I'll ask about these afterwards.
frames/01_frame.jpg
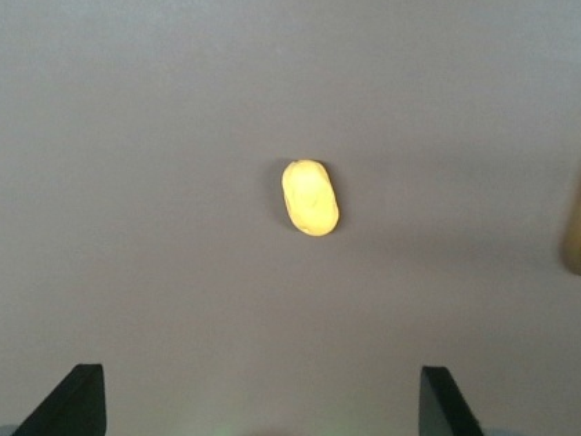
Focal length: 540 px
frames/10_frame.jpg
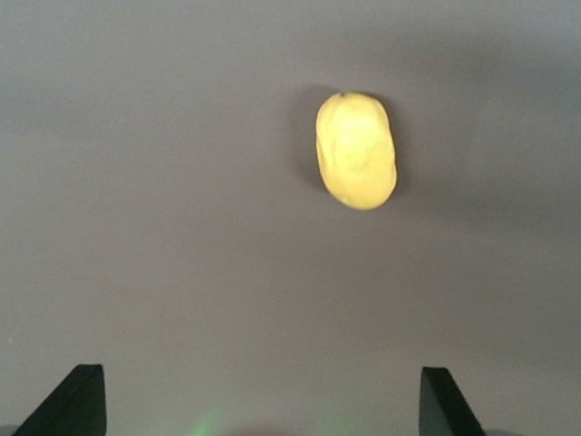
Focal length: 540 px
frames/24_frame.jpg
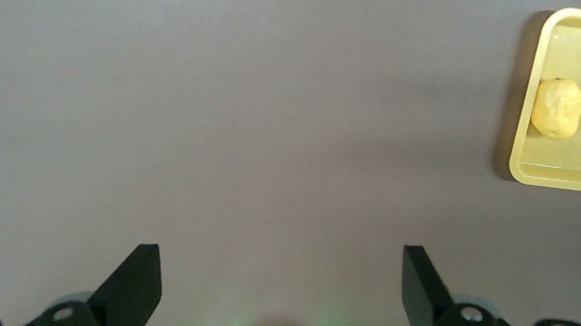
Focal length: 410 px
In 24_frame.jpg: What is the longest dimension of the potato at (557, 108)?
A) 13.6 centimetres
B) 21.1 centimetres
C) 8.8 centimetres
C

